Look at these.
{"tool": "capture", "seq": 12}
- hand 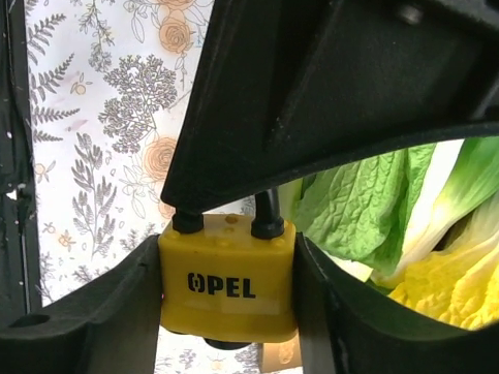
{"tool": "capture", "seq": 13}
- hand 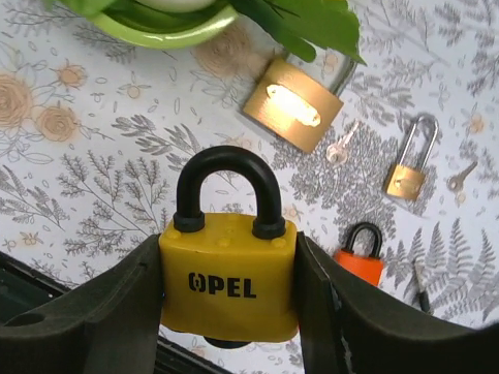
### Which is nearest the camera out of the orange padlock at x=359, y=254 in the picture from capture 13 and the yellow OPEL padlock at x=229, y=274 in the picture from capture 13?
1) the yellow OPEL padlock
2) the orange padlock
1

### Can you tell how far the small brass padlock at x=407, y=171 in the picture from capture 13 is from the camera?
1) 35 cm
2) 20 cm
1

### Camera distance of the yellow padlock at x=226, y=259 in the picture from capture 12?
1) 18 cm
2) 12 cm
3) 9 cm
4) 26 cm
2

